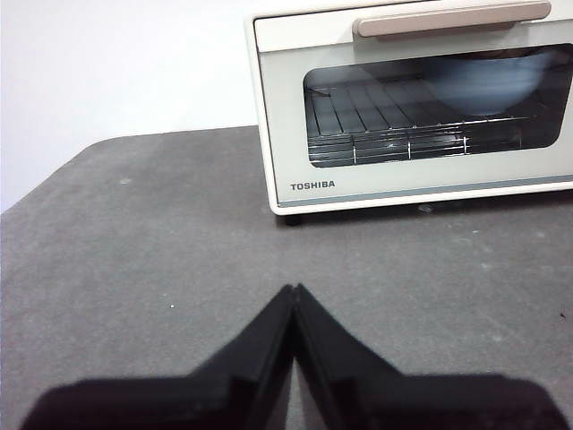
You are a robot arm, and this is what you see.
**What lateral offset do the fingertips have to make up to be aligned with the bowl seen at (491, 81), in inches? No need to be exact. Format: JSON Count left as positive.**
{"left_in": -6}

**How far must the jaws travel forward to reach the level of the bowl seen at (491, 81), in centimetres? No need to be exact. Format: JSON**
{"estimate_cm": 25}

